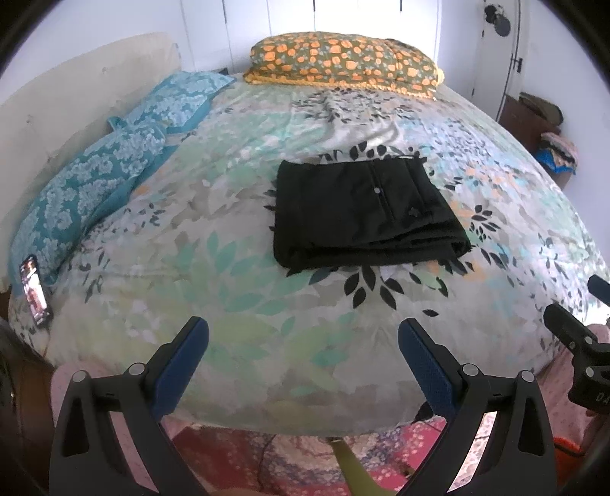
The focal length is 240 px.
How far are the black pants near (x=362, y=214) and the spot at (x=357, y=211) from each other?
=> The direct distance between the black pants near (x=362, y=214) and the spot at (x=357, y=211) works out to 1.1cm.
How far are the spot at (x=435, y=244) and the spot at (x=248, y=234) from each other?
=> The direct distance between the spot at (x=435, y=244) and the spot at (x=248, y=234) works out to 31.3cm.
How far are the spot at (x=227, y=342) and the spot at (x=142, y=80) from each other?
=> The direct distance between the spot at (x=227, y=342) and the spot at (x=142, y=80) works out to 134.3cm.
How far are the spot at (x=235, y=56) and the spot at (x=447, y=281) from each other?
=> The direct distance between the spot at (x=235, y=56) and the spot at (x=447, y=281) works out to 239.6cm.
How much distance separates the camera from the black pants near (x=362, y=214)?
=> Judging by eye, the black pants near (x=362, y=214) are 35.9cm from the camera.
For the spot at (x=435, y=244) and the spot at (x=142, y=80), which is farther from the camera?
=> Measured from the camera, the farther of the spot at (x=435, y=244) and the spot at (x=142, y=80) is the spot at (x=142, y=80).
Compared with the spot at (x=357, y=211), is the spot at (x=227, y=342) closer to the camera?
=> Yes
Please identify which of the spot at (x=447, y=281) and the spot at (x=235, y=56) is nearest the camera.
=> Comparing the spot at (x=447, y=281) and the spot at (x=235, y=56), the smaller distance from the camera belongs to the spot at (x=447, y=281).
